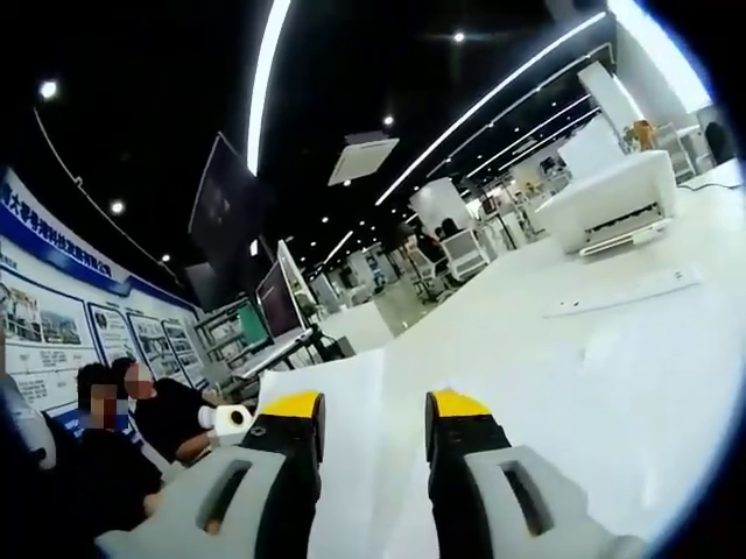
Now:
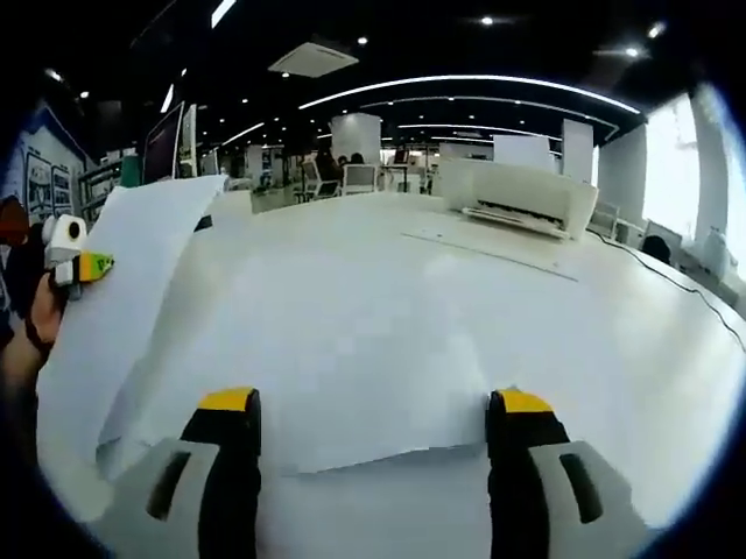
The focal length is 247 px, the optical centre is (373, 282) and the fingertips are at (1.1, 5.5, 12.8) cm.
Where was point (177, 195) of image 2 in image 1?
[345, 373]
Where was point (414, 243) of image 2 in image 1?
[562, 324]
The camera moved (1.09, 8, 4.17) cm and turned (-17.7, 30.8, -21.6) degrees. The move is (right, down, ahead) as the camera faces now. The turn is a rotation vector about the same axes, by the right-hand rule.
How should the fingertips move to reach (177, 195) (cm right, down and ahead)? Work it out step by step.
In image 1: (345, 373)
Lens distortion: too large to triangulate
Depth ~ 17.2 cm
Right of the camera ~ -19.1 cm
Down from the camera ~ -8.6 cm
From the fingertips = (right, down, depth) - fingertips = (-19.1, -8.6, 17.2) - (1.1, 5.5, 12.8) = (-20.2, -14.1, 4.4) cm
Between the fingers? no
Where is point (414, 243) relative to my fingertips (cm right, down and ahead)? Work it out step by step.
In image 1: (562, 324)
Lens distortion: too large to triangulate
Depth ~ 35.4 cm
Right of the camera = (x - centre x) * depth / focal length = (414 - 373) * 35.4 / 247 = 5.9 cm
Down from the camera = (y - centre y) * depth / focal length = (243 - 282) * 35.4 / 247 = -5.6 cm
From the fingertips = (right, down, depth) - fingertips = (5.9, -5.6, 35.4) - (1.1, 5.5, 12.8) = (4.8, -11.1, 22.6) cm
Between the fingers? no
